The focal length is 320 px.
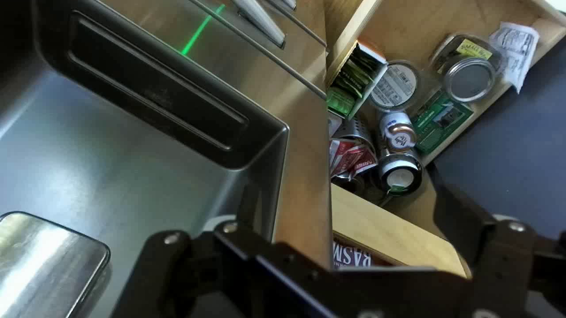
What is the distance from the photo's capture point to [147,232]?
10.62 inches

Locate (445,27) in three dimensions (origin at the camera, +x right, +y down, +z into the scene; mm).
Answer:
(333, -276, 674)

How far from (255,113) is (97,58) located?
0.480ft

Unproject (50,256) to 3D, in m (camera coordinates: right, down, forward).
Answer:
(-0.150, 0.061, 0.207)

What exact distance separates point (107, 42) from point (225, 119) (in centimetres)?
11.8

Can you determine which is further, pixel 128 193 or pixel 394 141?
pixel 394 141

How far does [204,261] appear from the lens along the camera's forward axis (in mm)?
112

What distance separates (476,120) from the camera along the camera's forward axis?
2.300 feet

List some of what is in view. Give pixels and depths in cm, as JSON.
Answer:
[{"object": "dark can", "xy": [399, 177], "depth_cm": 73.1}, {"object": "copper lid", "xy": [399, 133], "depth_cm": 67.1}, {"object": "round flat-lidded tin", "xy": [394, 85], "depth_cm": 68.7}, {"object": "grey lid", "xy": [470, 79], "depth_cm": 60.9}, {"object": "paper packet", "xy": [515, 49], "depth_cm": 59.8}]

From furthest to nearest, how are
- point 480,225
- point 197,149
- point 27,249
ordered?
point 197,149 > point 27,249 > point 480,225

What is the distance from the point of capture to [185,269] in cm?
10.2

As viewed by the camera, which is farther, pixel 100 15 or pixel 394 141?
pixel 394 141

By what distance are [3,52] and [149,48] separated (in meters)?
0.106

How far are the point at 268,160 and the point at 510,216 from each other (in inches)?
19.43

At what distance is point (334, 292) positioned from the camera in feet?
0.249

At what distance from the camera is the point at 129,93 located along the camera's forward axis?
305 millimetres

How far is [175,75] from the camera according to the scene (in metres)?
0.292

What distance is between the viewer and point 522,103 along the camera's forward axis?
0.625 meters
